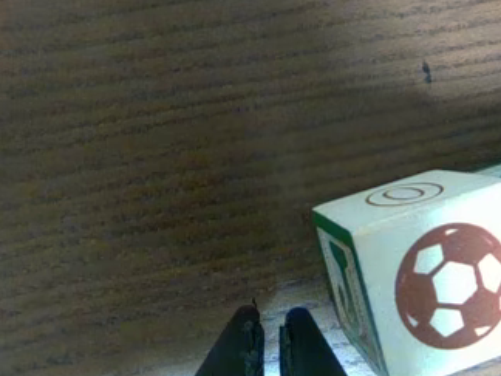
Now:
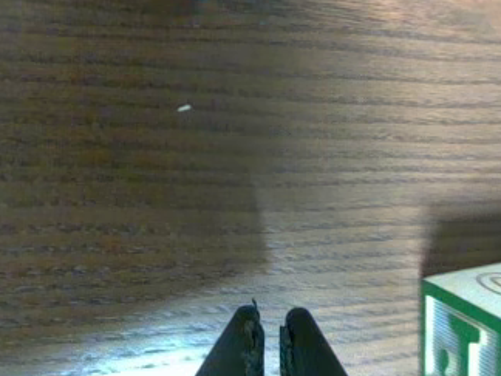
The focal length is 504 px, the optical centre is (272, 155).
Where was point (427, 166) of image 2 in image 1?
[255, 90]
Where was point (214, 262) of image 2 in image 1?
[13, 239]
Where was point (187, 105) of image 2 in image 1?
out of view
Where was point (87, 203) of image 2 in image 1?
out of view
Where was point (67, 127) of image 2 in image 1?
out of view
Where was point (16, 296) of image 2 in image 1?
out of view
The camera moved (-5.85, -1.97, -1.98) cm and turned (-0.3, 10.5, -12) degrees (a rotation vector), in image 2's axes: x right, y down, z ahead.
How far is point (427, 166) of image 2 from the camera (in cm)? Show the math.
Same point in image 1: (255, 90)
Lens distortion: small
With the camera's turn undone = (255, 90) rotated by (0.3, -10.5, 12) degrees = (176, 74)
Parallax in x = 176 - 427 = -251 px
Pixels from centre = 176 - 272 = -96 px
Depth = (focal length · move right - pixels from centre · move ahead) / parallax = (504 · (-5.85) - (-96) · (-1.98)) / (-251) = (-2948.4 - 190.08) / (-251) = -3138.48 / (-251) = 12.5 cm
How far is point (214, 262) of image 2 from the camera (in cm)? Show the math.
Same point in image 1: (13, 239)
Lens distortion: small
With the camera's turn undone = (13, 239) rotated by (0.3, -10.5, 12) degrees = (-131, 174)
Parallax in x = -131 - 214 = -345 px
Pixels from centre = -131 - 272 = -403 px
Depth = (focal length · move right - pixels from centre · move ahead) / parallax = (504 · (-5.85) - (-403) · (-1.98)) / (-345) = (-2948.4 - 797.94) / (-345) = -3746.34 / (-345) = 10.9 cm
